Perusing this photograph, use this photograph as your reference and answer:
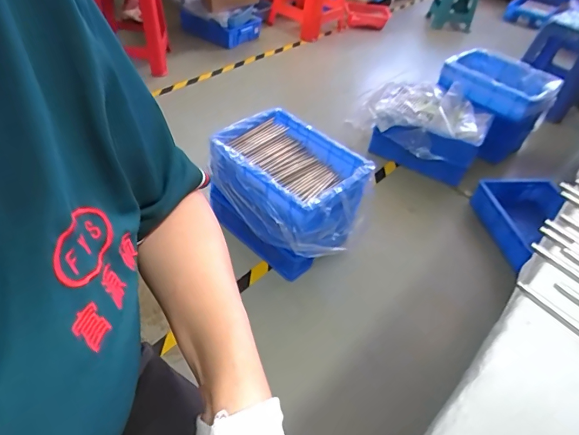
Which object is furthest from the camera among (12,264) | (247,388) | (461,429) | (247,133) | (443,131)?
(443,131)

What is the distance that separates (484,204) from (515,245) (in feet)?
0.619

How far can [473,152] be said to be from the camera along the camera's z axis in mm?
1511

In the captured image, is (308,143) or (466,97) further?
(466,97)

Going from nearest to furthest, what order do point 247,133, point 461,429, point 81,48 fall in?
1. point 81,48
2. point 461,429
3. point 247,133

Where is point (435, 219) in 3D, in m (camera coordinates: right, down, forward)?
(0.516, 0.006, 1.537)

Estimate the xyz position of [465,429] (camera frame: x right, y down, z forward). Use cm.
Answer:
(11.7, 14.1, 29.0)

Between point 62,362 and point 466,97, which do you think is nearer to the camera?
point 62,362

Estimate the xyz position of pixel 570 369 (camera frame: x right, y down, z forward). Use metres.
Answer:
(0.216, 0.117, 0.338)

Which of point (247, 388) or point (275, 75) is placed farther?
point (275, 75)

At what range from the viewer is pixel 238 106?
7.627 feet

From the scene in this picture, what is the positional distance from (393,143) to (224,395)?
1539 millimetres

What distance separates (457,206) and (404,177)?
219 millimetres

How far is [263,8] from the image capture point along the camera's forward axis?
2.295 metres

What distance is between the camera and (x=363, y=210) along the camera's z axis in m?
1.301

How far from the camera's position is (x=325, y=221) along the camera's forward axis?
1.102 metres

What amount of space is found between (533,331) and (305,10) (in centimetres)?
214.3

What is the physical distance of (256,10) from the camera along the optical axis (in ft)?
7.089

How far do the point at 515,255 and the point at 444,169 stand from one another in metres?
0.385

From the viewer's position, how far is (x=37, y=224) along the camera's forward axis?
17.5 cm

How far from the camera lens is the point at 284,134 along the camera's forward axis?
130.2cm

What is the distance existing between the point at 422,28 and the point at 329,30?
21.15 inches

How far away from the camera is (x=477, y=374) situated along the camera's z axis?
0.321m
